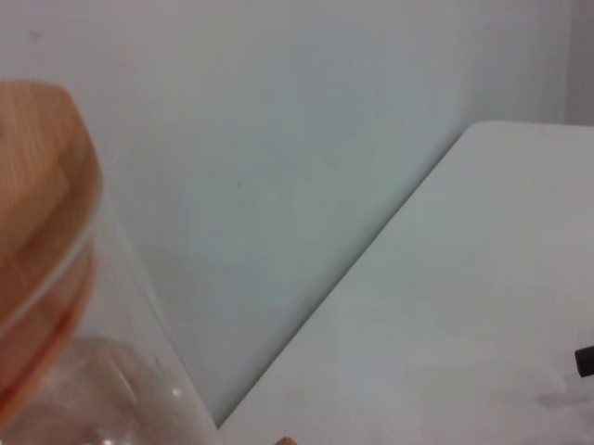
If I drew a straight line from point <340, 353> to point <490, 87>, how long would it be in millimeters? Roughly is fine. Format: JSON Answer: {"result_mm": 492}
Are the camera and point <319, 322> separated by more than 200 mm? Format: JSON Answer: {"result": true}
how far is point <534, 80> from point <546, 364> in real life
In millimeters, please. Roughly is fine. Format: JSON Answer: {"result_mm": 631}
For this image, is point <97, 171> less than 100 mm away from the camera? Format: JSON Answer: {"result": false}
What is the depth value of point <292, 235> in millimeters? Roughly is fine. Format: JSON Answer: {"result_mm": 491}
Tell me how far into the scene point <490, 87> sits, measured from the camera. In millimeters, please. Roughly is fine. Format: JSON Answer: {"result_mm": 792}
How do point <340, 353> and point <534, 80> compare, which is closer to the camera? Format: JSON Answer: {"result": "point <340, 353>"}
